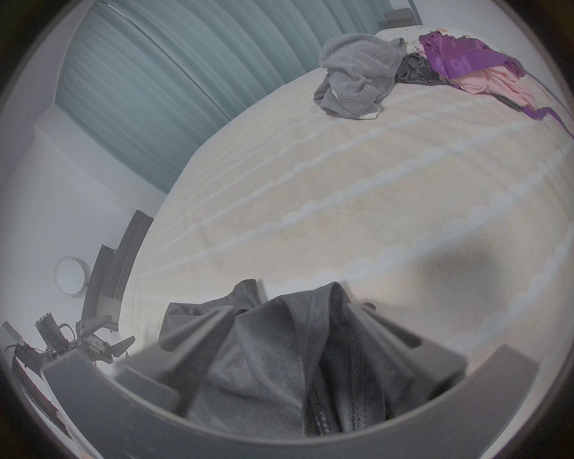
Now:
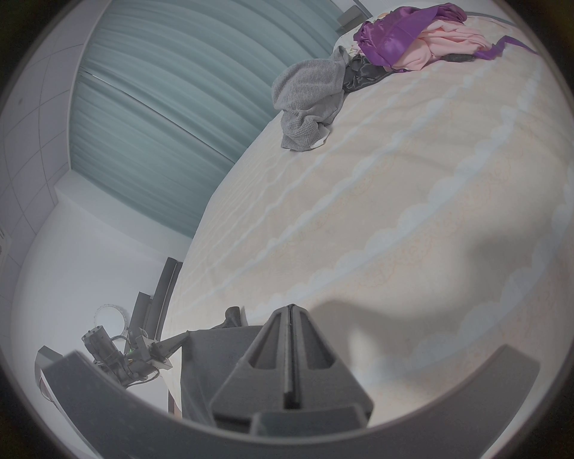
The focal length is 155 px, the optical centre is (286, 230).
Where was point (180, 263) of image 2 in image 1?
[150, 217]
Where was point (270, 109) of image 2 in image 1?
[285, 72]
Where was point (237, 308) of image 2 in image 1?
[254, 282]
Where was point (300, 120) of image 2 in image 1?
[360, 85]
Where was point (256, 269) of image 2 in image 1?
[285, 235]
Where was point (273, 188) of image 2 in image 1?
[304, 146]
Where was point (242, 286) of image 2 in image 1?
[259, 253]
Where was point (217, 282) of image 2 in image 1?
[211, 243]
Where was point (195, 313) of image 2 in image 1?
[173, 278]
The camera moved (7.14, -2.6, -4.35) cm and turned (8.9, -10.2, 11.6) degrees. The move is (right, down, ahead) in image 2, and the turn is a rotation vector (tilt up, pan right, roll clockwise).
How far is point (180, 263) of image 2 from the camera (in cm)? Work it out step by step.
Same point in image 1: (150, 217)
Lens distortion: too large to triangulate
Estimated depth ≈ 208.6 cm
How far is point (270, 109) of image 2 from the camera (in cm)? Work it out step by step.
Same point in image 1: (285, 72)
Lens distortion: too large to triangulate
Estimated depth ≈ 112.8 cm
